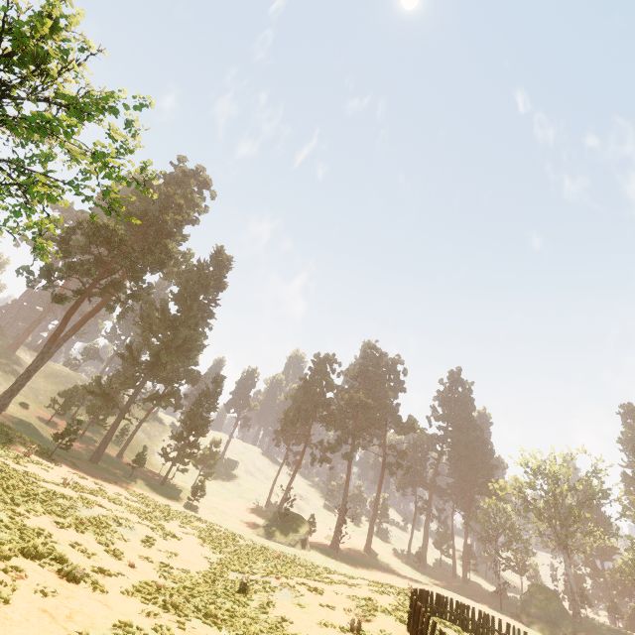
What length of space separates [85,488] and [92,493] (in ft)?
3.81

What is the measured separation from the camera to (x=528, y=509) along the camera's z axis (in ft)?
161

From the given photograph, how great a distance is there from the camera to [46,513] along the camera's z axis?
44.6 ft

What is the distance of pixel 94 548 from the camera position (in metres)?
13.1

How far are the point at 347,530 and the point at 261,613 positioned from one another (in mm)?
65836

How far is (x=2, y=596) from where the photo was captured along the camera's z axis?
6.89 meters

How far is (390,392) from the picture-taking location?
60.7 m

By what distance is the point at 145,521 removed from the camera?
66.8ft

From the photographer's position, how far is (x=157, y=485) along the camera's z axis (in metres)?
40.1

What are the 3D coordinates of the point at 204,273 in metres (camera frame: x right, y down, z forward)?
(-16.54, -6.48, 46.62)

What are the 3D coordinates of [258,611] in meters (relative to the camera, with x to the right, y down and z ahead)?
(-2.38, 11.88, 12.82)

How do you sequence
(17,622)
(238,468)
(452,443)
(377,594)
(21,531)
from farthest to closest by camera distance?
(238,468)
(452,443)
(377,594)
(21,531)
(17,622)

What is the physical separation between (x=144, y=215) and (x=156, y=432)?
53.7 m

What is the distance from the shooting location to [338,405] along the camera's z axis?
186ft

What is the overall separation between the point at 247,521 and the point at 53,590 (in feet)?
145

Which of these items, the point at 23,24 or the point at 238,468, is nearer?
the point at 23,24

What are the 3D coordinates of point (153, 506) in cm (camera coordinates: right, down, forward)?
(-1392, 1603, 2692)

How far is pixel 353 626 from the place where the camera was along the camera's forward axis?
12.5m

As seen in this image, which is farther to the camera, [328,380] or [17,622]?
[328,380]

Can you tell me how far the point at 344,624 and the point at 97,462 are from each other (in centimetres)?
3428

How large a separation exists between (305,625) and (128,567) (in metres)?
7.47

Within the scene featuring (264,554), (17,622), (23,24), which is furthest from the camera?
(264,554)

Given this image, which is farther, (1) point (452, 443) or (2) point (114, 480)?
(1) point (452, 443)
